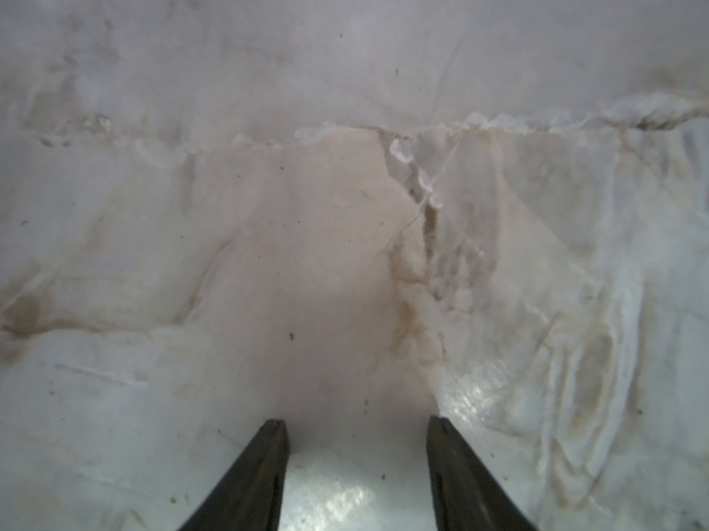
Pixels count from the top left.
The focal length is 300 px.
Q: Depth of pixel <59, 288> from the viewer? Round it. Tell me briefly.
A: Estimated at 10 centimeters.
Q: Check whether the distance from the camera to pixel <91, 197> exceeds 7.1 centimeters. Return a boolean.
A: true
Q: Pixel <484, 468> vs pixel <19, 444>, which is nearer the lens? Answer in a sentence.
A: That would be pixel <484, 468>.
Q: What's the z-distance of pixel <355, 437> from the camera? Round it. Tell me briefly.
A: 10 centimeters, roughly.
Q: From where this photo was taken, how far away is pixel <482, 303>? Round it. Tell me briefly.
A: 10 centimeters or so.
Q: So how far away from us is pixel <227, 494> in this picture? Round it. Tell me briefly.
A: About 6 centimeters.
